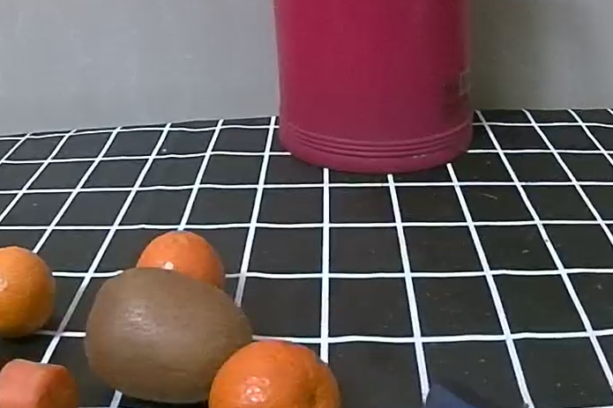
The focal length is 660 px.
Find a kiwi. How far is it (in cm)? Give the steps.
Pixel: (167, 336)
Endpoints: (142, 399), (189, 276)
Apparent size = sqrt((189 - 142)^2 + (399 - 276)^2) = 132 px
Real size: about 4.8 cm
Distance from the camera = focal length * real size / apparent size = 660 * 4.8 / 132 = 24.0 cm
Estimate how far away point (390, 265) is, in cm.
30.4
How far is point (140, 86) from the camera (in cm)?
51.8
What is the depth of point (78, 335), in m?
0.283
